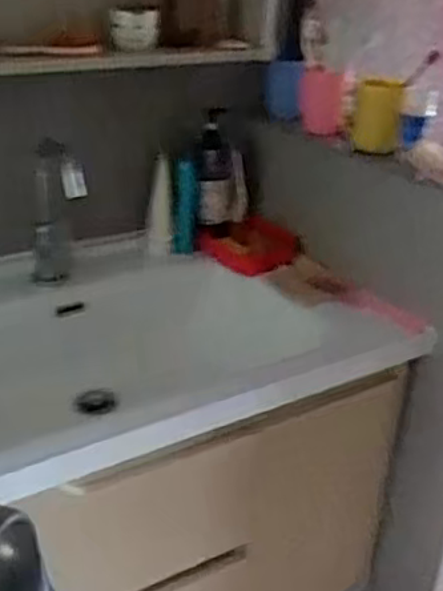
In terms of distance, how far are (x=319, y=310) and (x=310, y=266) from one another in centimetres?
8.9

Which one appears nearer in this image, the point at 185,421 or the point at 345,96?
the point at 185,421

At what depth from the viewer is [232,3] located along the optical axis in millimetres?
1296

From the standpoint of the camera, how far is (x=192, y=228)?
1.29m

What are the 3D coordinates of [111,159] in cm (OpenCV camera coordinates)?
(-17.5, -21.6, 117.3)

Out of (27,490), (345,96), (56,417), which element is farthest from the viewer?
(345,96)

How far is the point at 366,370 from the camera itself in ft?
3.37

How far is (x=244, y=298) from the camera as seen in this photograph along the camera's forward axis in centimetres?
123.4

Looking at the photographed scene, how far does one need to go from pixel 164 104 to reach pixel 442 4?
418mm

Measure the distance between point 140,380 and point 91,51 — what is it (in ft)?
1.64

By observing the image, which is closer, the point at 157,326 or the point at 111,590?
the point at 111,590

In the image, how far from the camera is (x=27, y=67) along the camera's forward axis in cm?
98.9

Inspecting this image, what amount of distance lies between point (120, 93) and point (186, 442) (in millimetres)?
528

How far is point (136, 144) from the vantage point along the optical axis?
1.19m

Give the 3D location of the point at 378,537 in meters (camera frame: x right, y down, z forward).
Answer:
(0.270, 0.417, 1.297)

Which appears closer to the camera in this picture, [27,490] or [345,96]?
[27,490]

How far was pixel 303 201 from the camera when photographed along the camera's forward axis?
4.322 ft

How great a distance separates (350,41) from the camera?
1.30m

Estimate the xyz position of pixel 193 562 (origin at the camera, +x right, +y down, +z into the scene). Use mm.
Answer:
(-39, 370, 1031)

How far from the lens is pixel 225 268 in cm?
128.7

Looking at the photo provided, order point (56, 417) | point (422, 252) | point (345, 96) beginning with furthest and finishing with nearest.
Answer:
1. point (422, 252)
2. point (345, 96)
3. point (56, 417)

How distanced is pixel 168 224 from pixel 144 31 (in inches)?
13.58

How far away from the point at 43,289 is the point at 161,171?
279mm
